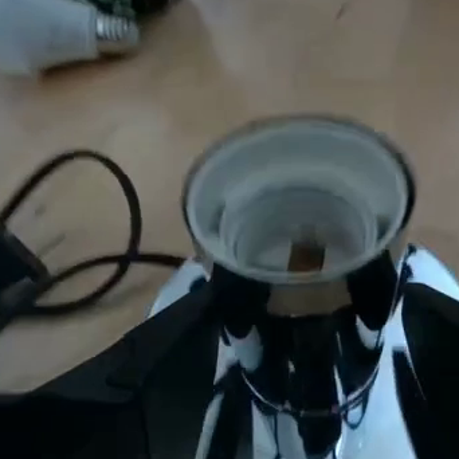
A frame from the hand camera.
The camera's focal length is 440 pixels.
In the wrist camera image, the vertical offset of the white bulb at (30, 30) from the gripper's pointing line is 79mm up.
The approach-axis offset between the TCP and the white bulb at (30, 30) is 212mm.
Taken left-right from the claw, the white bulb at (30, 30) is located 169mm left.
